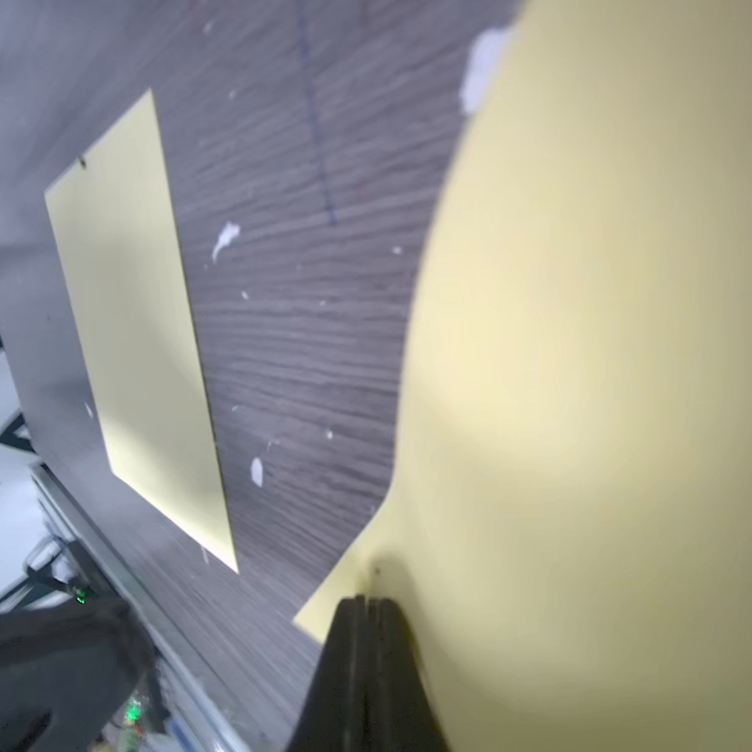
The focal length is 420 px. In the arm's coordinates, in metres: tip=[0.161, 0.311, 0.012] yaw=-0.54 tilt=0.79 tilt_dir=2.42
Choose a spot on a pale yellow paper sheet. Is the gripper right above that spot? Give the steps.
Pale yellow paper sheet: pixel (106, 202)
Where the gripper would land: (385, 615)
Error right in the picture ~ -0.140 m
Error up in the picture ~ 0.085 m
Picture right, in the arm's axes = (cos(yaw), sin(yaw)) = (cos(-0.54), sin(-0.54)) = (0.858, -0.514)
Picture up, in the arm's axes = (-sin(yaw), cos(yaw)) = (0.514, 0.858)
Move = error right * picture right + error up * picture up = -0.140 * (0.858, -0.514) + 0.085 * (0.514, 0.858) = (-0.076, 0.145) m
Target = tip + move = (0.161, 0.311) + (-0.076, 0.145) = (0.085, 0.456) m
Length of the move = sqrt((-0.076)**2 + 0.145**2) = 0.164 m
Lined up (within 0.02 m)? 0.164 >= 0.02, so no
